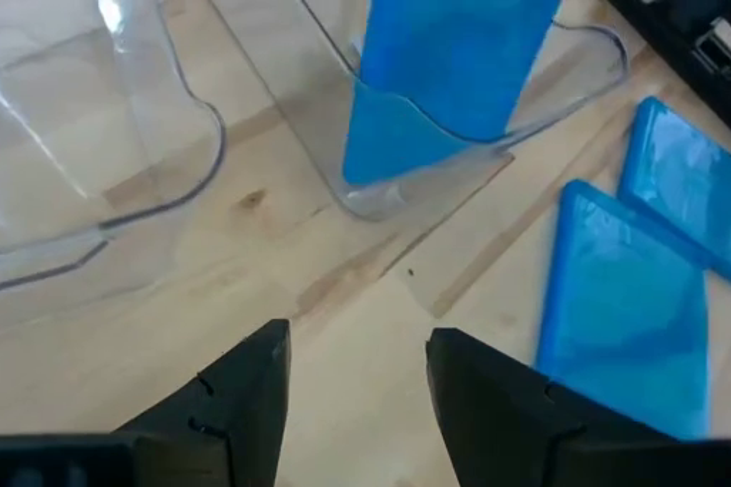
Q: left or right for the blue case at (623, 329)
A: right
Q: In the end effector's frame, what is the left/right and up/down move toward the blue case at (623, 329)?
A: 213mm right; 106mm down
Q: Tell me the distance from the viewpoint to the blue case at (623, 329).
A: 336mm
